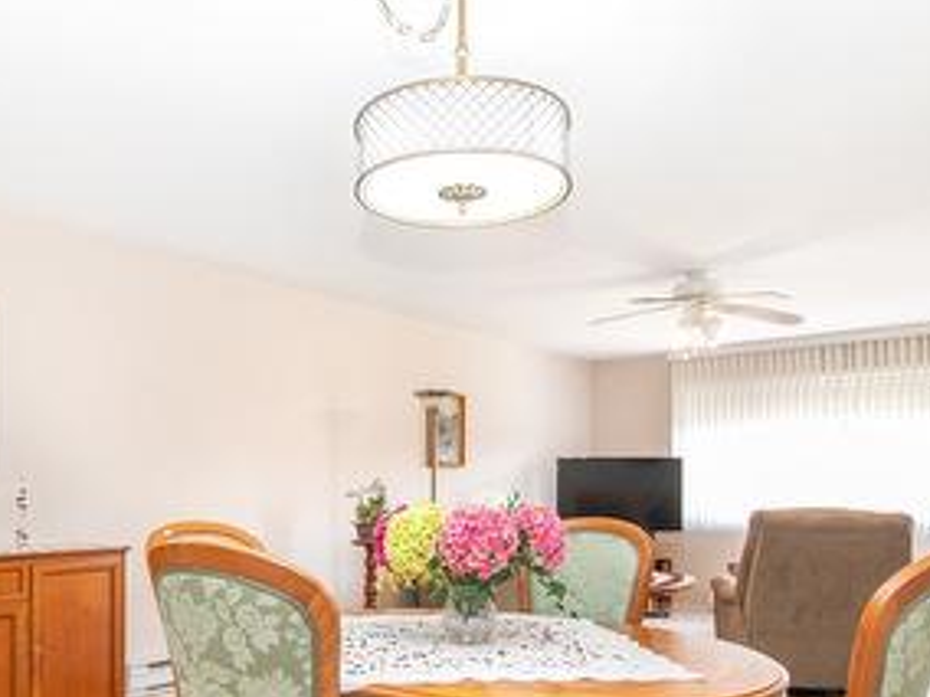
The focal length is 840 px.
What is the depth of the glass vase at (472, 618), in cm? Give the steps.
Opposite edges: (469, 585), (469, 644)
True size ≈ 15.0 cm
Size in the image = 644 − 585 = 59 px
Distance from the camera = focal length × true size ÷ size in the image = 840 × 15.0 ÷ 59 = 213.6 cm
